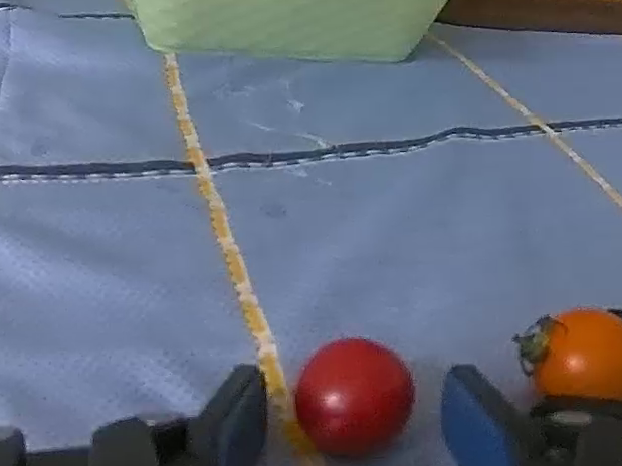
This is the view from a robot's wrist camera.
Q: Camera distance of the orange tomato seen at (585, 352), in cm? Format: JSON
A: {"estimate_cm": 17.0}
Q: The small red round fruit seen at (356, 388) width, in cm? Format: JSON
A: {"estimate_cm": 2.5}
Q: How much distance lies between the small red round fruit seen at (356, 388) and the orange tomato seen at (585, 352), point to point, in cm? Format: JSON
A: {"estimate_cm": 5.7}
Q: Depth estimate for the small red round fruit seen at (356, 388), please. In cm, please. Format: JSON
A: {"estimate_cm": 15.0}
